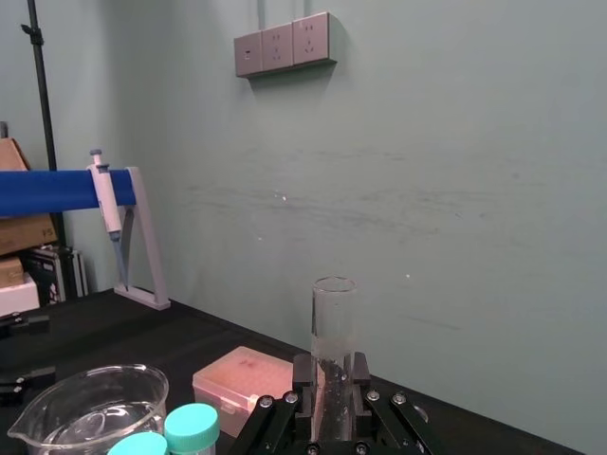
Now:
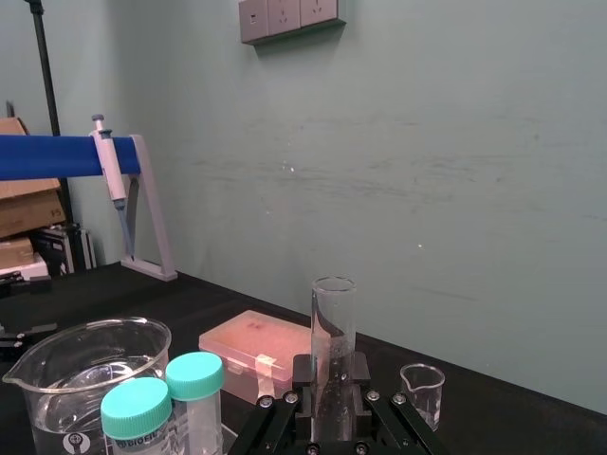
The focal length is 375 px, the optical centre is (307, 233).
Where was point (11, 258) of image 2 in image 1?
[1, 279]
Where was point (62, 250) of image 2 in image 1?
[52, 271]
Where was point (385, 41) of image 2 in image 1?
[374, 80]
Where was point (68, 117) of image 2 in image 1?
[64, 142]
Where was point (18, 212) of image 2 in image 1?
[9, 233]
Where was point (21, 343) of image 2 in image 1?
[20, 388]
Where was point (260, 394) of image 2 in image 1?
hidden
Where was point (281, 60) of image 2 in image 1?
[274, 94]
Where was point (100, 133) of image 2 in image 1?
[97, 167]
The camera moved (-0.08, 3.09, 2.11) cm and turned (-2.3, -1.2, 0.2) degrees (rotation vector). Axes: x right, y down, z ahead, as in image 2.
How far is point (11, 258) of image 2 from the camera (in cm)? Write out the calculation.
Match in image 1: (1, 279)
Lens distortion: small
Without the rotation = (1, 279) rotated by (2.3, 1.2, -0.2) degrees = (15, 264)
Shift in y = 264 - 258 = 6 px, too small to triangulate
Estimated depth ≈ 149.8 cm
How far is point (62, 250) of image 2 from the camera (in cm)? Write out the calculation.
Match in image 1: (52, 271)
Lens distortion: small
Without the rotation = (52, 271) rotated by (2.3, 1.2, -0.2) degrees = (64, 256)
Shift in y = 256 - 250 = 6 px, too small to triangulate
Estimated depth ≈ 155.4 cm
